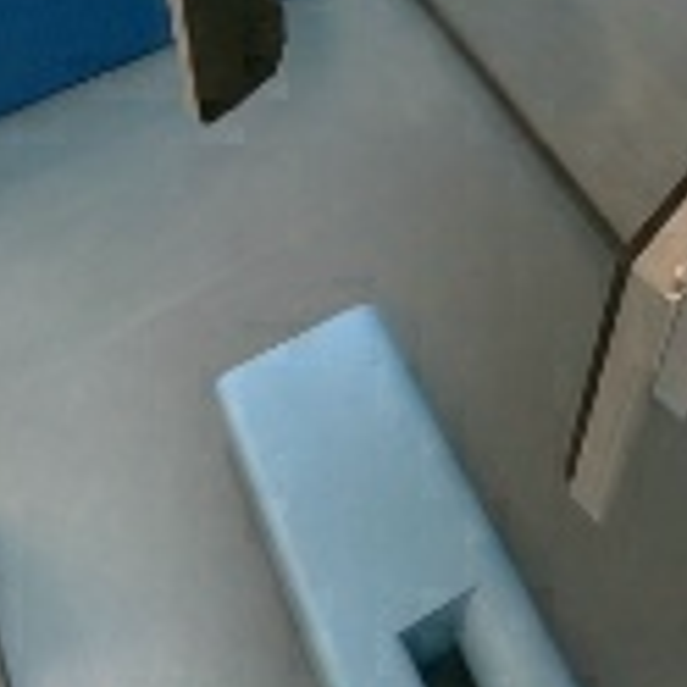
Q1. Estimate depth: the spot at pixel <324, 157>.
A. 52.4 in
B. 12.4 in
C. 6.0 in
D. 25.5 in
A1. B. 12.4 in

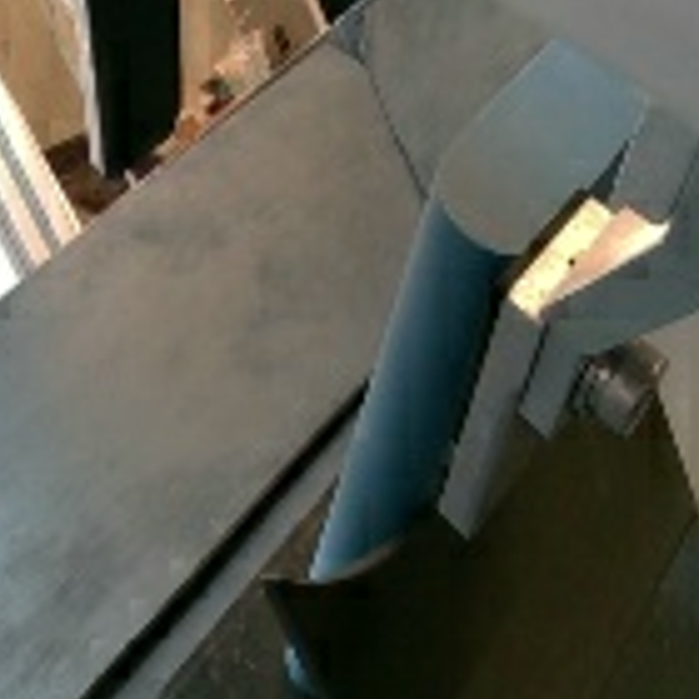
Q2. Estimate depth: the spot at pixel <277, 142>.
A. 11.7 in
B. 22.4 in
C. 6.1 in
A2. B. 22.4 in

